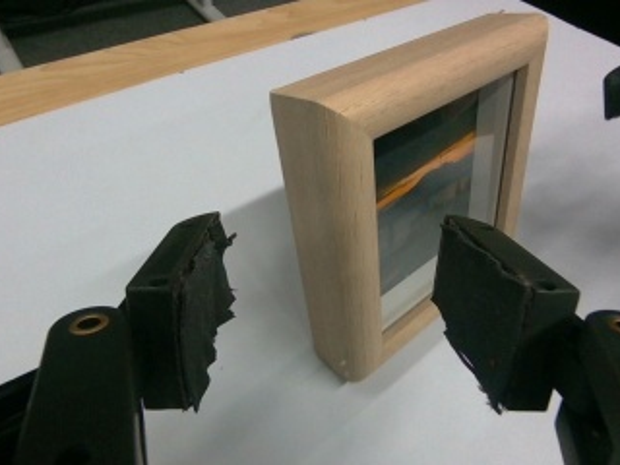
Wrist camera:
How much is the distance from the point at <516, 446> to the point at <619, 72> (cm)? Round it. 18 centimeters.
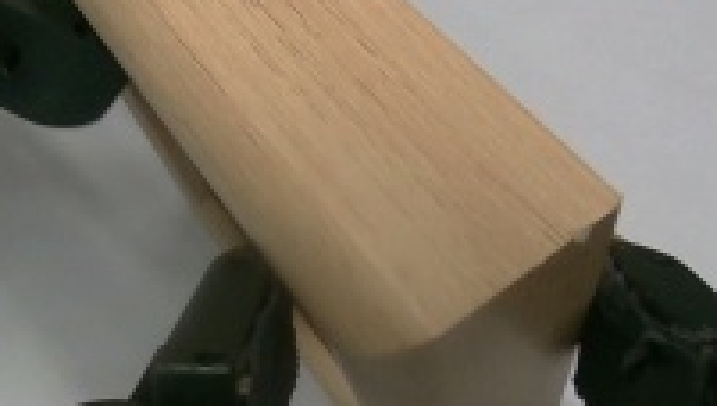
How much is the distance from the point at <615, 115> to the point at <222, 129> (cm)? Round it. 22 centimeters.
